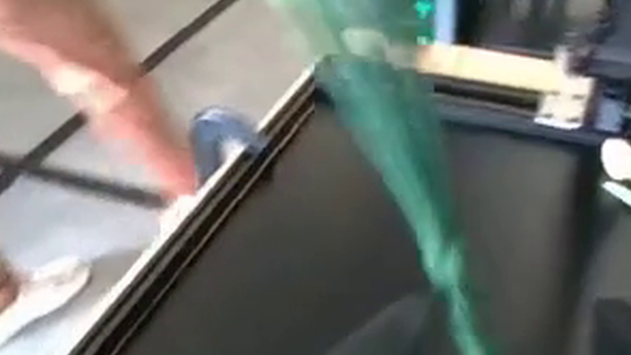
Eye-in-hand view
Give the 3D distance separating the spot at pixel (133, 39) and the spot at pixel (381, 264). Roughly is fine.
Around 101 inches
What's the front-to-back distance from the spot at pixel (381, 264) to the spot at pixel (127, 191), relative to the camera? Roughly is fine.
Around 62 inches
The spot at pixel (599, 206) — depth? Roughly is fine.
Around 27 inches
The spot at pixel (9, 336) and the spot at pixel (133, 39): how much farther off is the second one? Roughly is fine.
Around 47 inches
